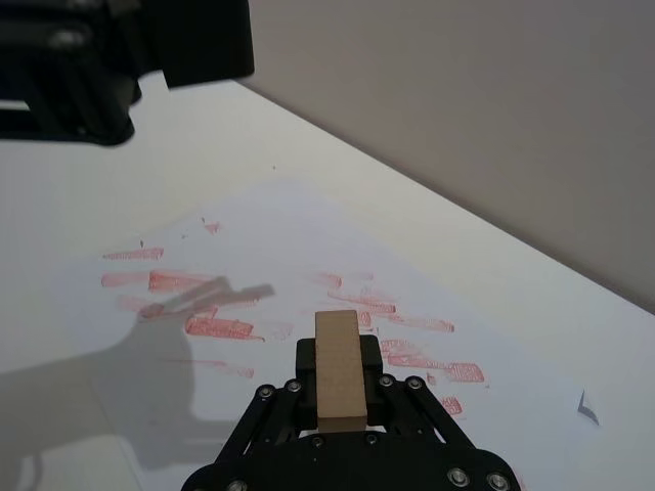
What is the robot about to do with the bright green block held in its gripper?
The block in the gripper is light brown, not bright green.
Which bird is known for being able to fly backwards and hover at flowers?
The hummingbird
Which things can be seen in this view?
Black gripper, brown block, marked white paper, pale table, black robot part
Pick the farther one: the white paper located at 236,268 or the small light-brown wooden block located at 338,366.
That would be the white paper.
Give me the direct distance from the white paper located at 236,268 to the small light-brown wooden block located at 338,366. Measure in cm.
Approximately 15.7 cm.
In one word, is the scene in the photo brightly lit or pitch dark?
Bright
